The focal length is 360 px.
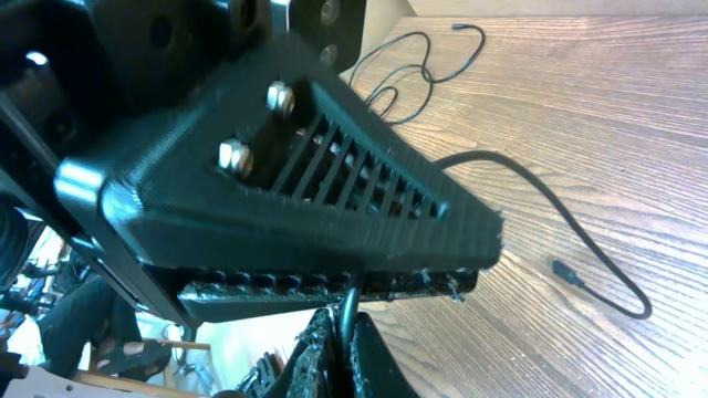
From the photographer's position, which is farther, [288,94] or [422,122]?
[422,122]

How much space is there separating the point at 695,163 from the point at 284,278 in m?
0.468

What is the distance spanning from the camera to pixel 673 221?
0.355m

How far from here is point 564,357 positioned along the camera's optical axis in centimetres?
35.7

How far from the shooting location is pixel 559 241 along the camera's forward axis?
415 mm

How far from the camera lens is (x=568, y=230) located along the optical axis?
1.359 feet

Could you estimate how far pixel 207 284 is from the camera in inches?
3.59

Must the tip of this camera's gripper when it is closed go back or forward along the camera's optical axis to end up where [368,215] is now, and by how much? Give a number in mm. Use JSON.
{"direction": "back", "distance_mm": 17}

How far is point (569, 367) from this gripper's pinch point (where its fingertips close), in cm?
36.0

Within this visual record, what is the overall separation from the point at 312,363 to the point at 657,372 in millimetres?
388

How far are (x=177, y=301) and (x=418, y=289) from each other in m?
0.064

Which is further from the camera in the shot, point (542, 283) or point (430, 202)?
point (542, 283)

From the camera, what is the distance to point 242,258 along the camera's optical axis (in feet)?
0.236

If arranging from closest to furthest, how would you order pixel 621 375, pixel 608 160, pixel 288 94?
pixel 288 94 < pixel 621 375 < pixel 608 160

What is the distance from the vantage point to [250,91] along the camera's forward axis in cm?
8.0

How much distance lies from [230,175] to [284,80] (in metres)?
0.029

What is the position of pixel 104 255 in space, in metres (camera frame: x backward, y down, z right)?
(-0.085, 0.014, -0.059)

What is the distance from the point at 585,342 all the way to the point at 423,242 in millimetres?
374

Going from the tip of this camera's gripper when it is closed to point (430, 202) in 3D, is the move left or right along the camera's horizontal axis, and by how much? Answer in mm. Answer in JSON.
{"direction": "right", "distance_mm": 20}

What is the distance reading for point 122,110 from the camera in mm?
73

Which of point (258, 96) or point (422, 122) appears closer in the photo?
point (258, 96)

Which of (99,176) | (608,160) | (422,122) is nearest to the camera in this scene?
(99,176)

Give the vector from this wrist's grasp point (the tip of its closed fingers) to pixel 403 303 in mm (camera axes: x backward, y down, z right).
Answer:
(-413, 116, 74)

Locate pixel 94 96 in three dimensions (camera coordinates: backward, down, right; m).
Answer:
(-0.068, -0.019, -0.049)

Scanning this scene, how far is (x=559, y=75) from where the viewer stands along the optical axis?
52.9 centimetres

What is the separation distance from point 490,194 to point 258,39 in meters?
0.470

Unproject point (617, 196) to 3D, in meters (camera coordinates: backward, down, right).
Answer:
(-0.399, -0.001, 0.299)
